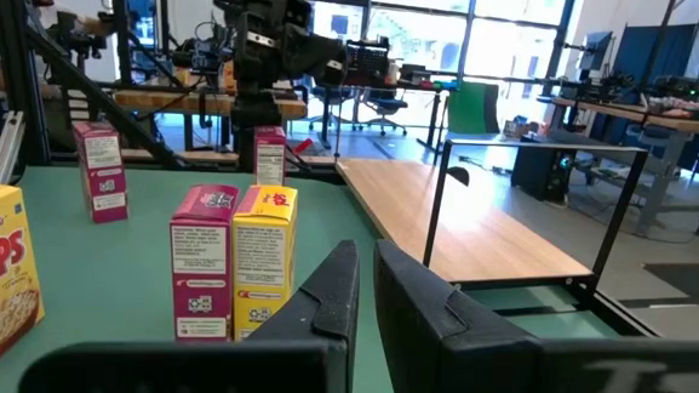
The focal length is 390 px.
| camera-to-pixel (691, 268) distance | 253.7 centimetres |
| pixel (647, 209) → pixel (154, 220) length | 340.4 centimetres |
| range offset pixel (647, 209) behind pixel (154, 220) | 240.3 centimetres |
| pixel (532, 295) distance from lens | 44.2 centimetres |
| est. distance pixel (532, 295) to pixel (666, 43) | 366.8 centimetres |
| distance camera to pixel (397, 265) | 8.8 centimetres |
| pixel (666, 43) camera range | 307.1 centimetres |
